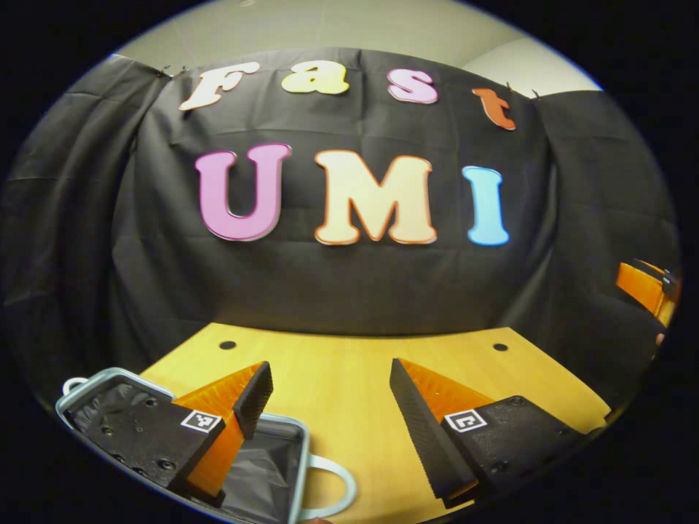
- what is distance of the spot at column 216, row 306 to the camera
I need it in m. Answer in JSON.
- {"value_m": 0.685}
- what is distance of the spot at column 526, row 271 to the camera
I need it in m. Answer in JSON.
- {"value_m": 0.670}
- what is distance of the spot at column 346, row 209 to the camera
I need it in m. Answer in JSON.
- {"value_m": 0.612}
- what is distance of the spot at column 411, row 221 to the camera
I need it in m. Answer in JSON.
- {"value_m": 0.631}
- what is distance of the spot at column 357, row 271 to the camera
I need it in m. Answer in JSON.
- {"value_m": 0.653}
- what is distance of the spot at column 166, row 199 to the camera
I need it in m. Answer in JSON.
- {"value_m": 0.580}
